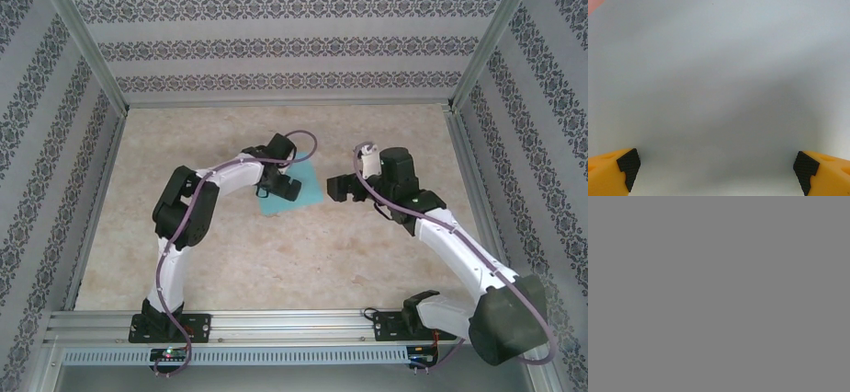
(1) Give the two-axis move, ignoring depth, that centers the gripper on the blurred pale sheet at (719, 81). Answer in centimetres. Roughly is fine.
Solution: Approximately 0 centimeters to the right and 4 centimeters up.
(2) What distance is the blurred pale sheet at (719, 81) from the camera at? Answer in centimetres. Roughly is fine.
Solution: Depth: 9 centimeters.
